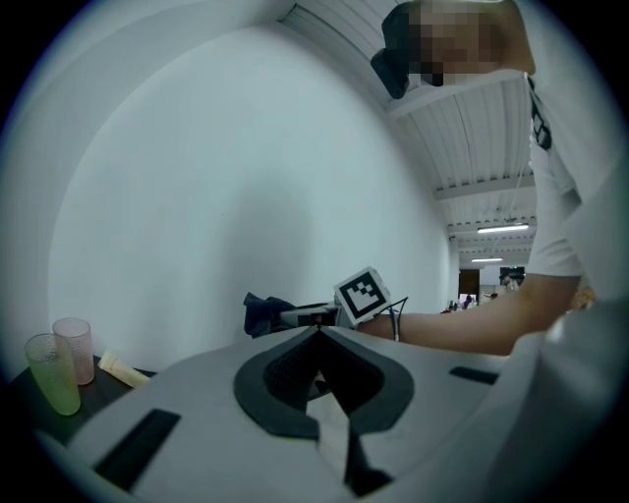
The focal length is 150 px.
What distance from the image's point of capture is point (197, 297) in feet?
0.87

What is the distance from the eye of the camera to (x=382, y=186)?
0.80 meters

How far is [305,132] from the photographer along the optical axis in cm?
46.5

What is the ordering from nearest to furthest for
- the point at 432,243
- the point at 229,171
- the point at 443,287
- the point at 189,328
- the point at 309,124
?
the point at 189,328
the point at 229,171
the point at 309,124
the point at 432,243
the point at 443,287

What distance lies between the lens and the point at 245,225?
1.121 ft

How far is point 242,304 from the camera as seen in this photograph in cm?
32.7

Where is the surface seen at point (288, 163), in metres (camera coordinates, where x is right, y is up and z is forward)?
(-0.084, 0.276, 0.420)

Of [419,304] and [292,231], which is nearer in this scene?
[292,231]

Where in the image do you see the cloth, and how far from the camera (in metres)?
(262,315), 0.267 metres

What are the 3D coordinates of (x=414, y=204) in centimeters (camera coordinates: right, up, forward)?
(90.7, 43.2, 118.5)

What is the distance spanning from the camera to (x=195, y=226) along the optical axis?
27.1cm

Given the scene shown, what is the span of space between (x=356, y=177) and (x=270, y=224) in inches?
19.14

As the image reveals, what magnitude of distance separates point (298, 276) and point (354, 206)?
388mm

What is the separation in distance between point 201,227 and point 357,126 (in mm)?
953

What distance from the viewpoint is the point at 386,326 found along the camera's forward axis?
21.0cm

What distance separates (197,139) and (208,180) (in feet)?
0.40

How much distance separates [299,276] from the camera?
1.404 feet

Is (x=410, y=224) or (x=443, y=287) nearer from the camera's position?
(x=410, y=224)
